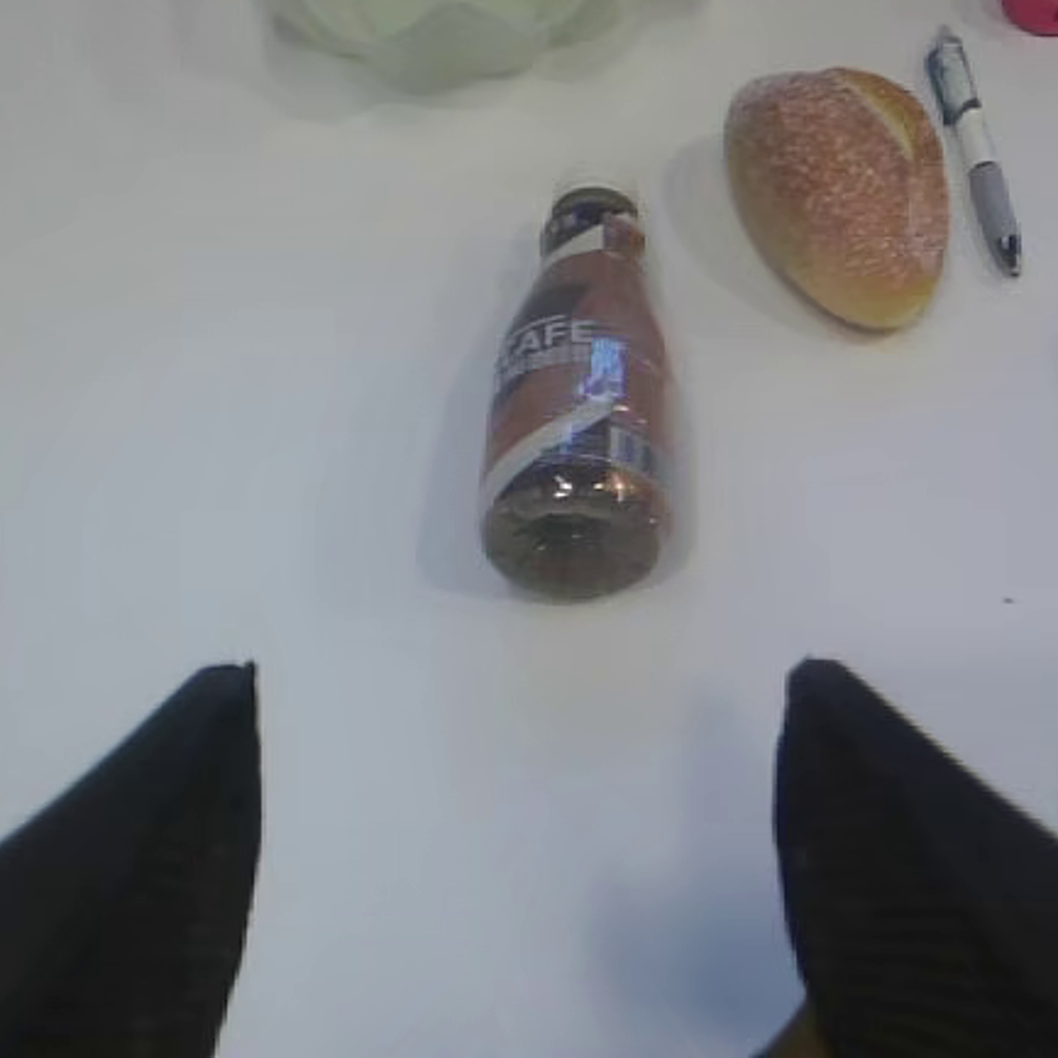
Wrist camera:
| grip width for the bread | 0.074 m |
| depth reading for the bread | 0.405 m |
